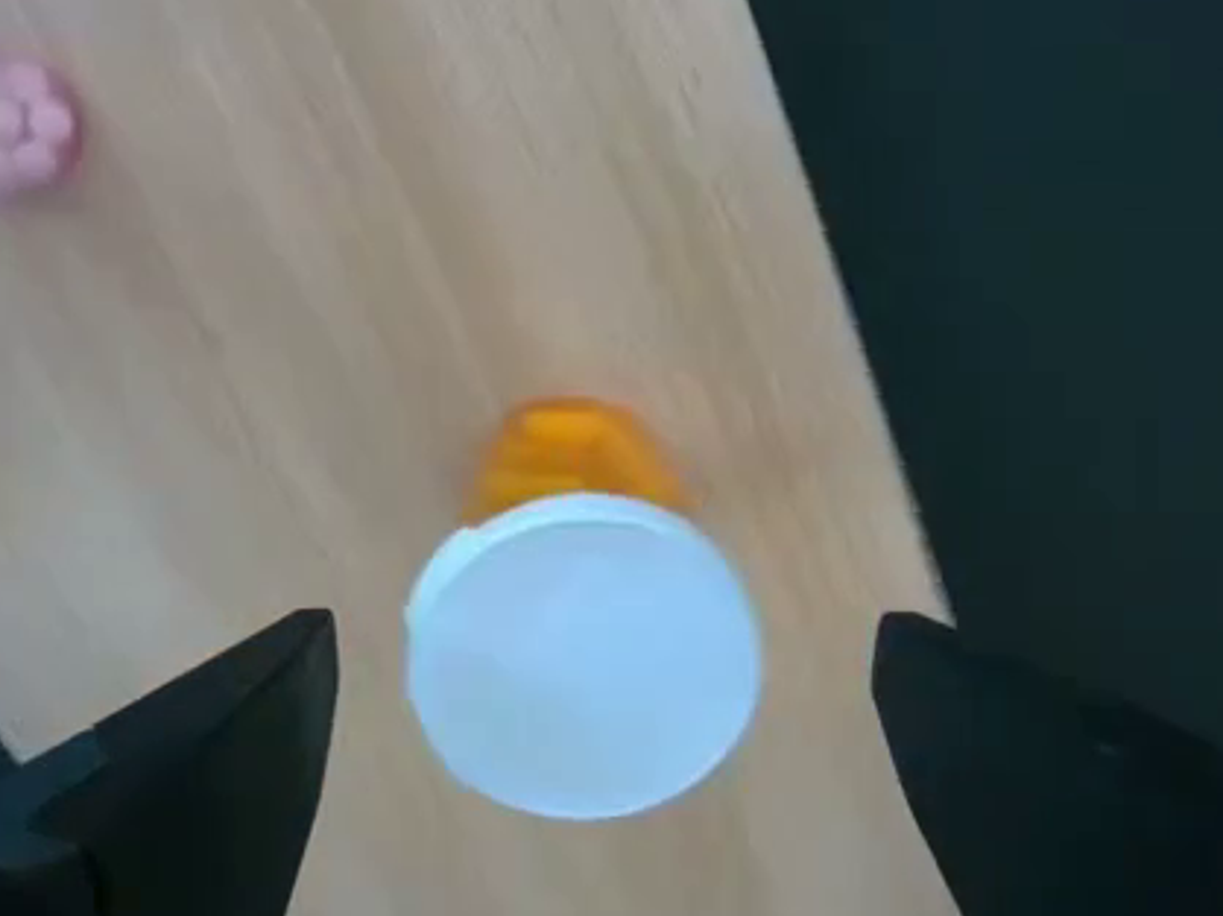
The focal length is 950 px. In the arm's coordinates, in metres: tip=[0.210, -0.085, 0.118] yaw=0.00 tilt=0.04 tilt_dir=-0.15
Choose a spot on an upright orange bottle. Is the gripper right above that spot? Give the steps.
Upright orange bottle: at (583, 630)
Spot straight below the gripper: (610, 650)
Error right in the image ≈ -0.003 m
Error up in the image ≈ 0.003 m
Image right, in the arm's axes = (cos(yaw), sin(yaw)) = (cos(0.00), sin(0.00)) = (1.000, 0.000)
Image up, in the arm's axes = (-sin(yaw), cos(yaw)) = (0.000, 1.000)
Move = error right * image right + error up * image up = -0.003 * (1.000, 0.000) + 0.003 * (0.000, 1.000) = (-0.003, 0.003) m
New position = tip + move = (0.210, -0.085) + (-0.003, 0.003) = (0.207, -0.082) m
Length of the move = sqrt((-0.003)^2 + 0.003^2) = 0.004 m
Lined up (within 0.02 m)? 0.004 < 0.02, so yes
